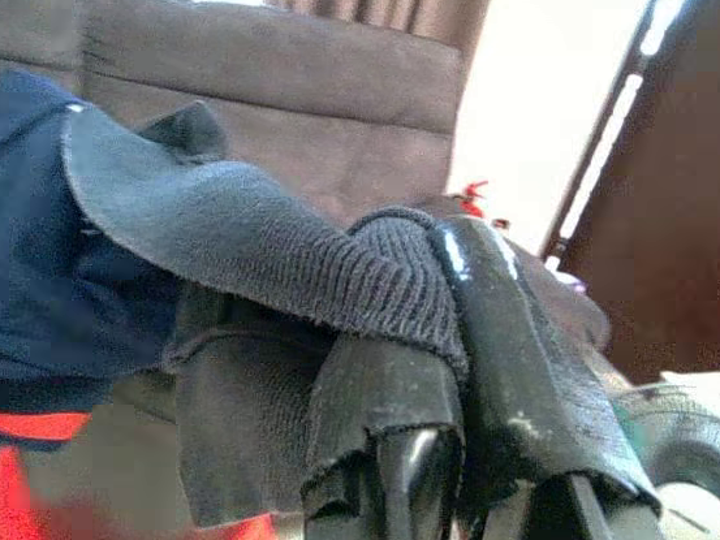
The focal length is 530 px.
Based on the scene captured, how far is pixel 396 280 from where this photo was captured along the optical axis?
6.6cm

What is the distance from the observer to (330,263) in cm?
6.8

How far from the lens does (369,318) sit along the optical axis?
0.06 meters

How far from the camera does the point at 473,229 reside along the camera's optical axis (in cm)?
8.2

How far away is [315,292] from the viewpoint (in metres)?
0.07

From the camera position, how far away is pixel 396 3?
137.2 centimetres

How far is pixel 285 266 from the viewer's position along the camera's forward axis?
0.07m

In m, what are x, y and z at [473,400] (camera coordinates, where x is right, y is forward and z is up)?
(0.013, 0.060, -0.015)

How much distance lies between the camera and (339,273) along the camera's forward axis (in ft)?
0.22

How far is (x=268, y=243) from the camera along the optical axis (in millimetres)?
74

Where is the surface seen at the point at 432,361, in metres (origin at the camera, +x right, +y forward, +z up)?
(0.008, 0.059, -0.010)

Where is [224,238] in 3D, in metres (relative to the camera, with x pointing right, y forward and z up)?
(-0.021, 0.081, 0.005)
